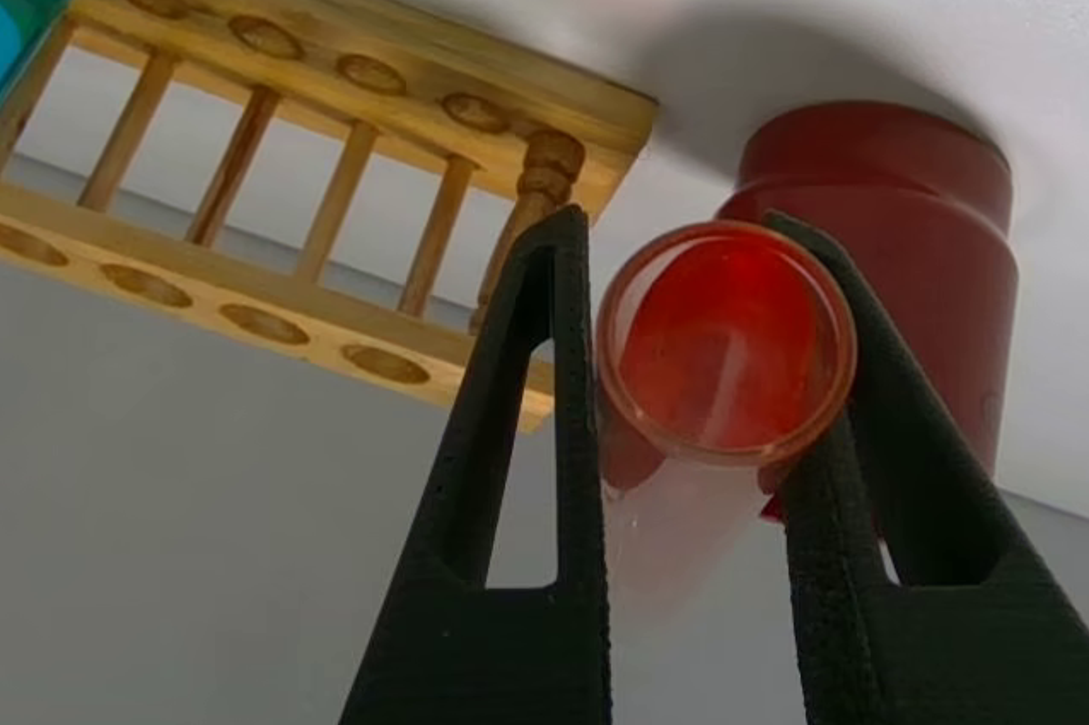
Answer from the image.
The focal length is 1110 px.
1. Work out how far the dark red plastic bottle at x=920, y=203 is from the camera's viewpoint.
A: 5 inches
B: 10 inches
B: 10 inches
